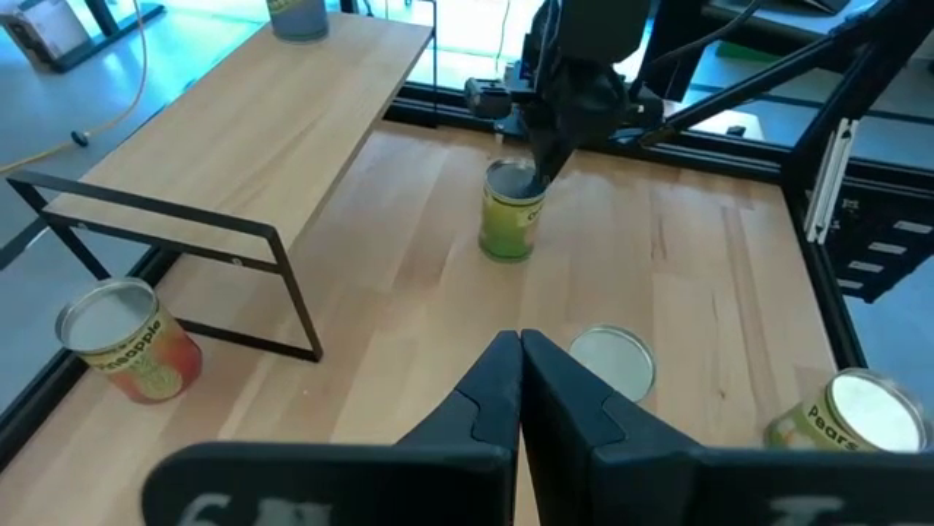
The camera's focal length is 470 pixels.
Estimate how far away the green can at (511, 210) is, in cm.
52.6
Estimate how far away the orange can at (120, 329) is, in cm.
38.2
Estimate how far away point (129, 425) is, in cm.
40.3
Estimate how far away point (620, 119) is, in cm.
38.4
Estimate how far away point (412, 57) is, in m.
0.542
